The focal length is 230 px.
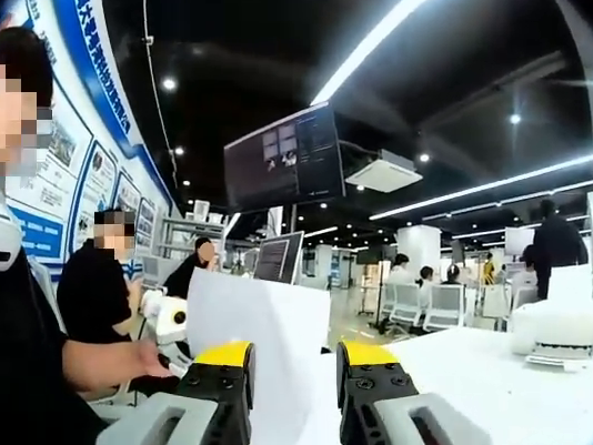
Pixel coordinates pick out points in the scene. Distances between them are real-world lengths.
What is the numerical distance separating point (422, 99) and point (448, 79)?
42.9 centimetres

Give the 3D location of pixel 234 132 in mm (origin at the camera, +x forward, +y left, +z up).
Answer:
(3101, 875, 1298)

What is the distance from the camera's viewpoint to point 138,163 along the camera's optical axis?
2598mm

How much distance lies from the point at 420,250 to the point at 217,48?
19.283ft

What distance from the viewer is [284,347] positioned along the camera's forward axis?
0.740 feet

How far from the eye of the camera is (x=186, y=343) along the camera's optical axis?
29.5cm

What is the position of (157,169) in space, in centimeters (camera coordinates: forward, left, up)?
(355.3, 246.1, 98.4)

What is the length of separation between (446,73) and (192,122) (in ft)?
10.470

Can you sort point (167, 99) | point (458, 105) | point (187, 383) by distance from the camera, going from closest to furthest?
point (187, 383), point (458, 105), point (167, 99)

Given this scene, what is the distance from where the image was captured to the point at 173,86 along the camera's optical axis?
2.112 metres

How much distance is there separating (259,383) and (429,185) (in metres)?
4.634

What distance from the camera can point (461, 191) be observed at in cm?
360.0

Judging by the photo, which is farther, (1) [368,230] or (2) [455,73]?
(1) [368,230]

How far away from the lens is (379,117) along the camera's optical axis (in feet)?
8.366

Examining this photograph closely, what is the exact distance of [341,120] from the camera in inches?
107.24

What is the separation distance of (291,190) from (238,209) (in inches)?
12.09

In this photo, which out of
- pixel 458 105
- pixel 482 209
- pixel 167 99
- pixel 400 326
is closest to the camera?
pixel 458 105

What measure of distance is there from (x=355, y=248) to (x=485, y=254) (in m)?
3.465

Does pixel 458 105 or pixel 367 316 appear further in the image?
pixel 367 316

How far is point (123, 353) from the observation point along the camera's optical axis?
260mm

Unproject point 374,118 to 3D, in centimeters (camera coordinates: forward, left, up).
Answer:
(258.1, -96.2, 130.4)

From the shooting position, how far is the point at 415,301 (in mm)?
2656
